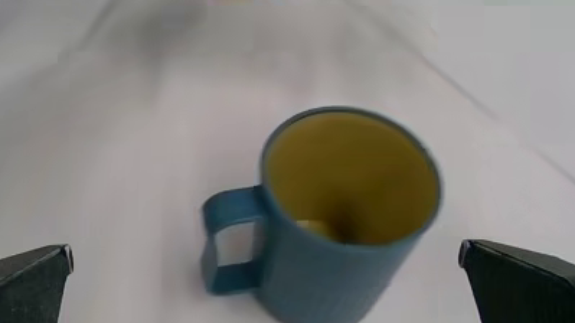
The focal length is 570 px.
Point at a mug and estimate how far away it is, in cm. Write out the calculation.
Location: (329, 217)
Edges: (258, 298), (386, 118)
Span in the image = √((386 - 258)² + (298 - 118)²) = 221 px
Actual span ≈ 11.0 cm
Distance = focal length × actual span / span in the image = 570 × 11.0 / 221 = 28.4 cm
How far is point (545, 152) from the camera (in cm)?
38.9
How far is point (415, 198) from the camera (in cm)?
25.8
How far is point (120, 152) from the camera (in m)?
0.36
